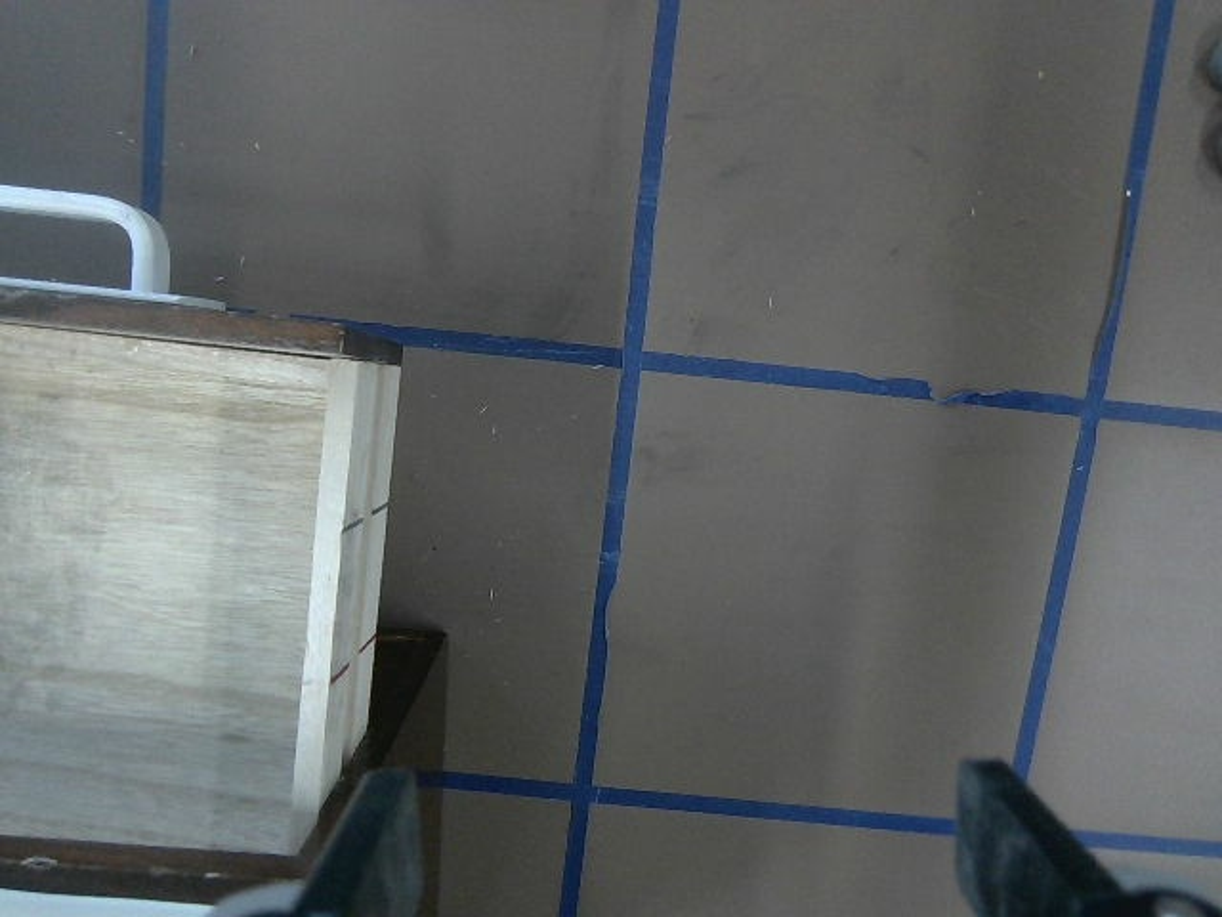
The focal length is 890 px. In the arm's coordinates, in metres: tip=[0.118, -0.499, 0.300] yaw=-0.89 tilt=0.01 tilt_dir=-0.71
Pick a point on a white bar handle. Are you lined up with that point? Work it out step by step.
White bar handle: pixel (149, 249)
Where the gripper would land: (636, 513)
Offset right in the picture: about -0.164 m
Offset up in the picture: about 0.119 m
Picture right, in the arm's axes = (cos(yaw), sin(yaw)) = (cos(-0.89), sin(-0.89)) = (0.629, -0.777)
Picture up, in the arm's axes = (-sin(yaw), cos(yaw)) = (0.777, 0.629)
Move = offset right * picture right + offset up * picture up = -0.164 * (0.629, -0.777) + 0.119 * (0.777, 0.629) = (-0.011, 0.202) m
New position = tip + move = (0.118, -0.499) + (-0.011, 0.202) = (0.107, -0.297) m
Length of the move = sqrt((-0.011)^2 + 0.202^2) = 0.202 m
Lined up (within 0.02 m)? 0.202 >= 0.02, so no
